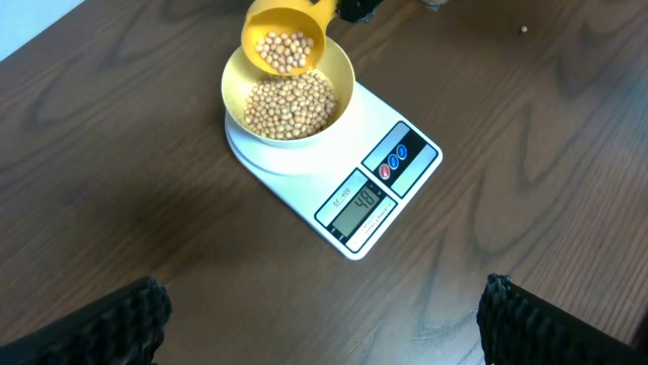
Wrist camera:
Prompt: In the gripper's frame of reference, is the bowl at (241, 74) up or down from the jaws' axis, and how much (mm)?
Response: up: 27

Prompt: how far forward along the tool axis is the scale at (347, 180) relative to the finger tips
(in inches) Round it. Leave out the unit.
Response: 9

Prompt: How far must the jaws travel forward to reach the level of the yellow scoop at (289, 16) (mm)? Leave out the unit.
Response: 205

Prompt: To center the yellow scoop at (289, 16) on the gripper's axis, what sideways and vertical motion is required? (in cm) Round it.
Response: left: 3, then up: 8

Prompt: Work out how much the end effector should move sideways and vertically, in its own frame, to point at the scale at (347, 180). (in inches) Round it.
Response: right: 1, then down: 3

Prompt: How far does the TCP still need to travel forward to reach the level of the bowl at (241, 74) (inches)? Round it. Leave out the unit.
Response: 10

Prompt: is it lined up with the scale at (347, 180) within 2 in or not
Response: No.

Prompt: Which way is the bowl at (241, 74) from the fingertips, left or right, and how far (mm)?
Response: left: 82

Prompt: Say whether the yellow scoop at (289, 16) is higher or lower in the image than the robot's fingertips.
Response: Higher.

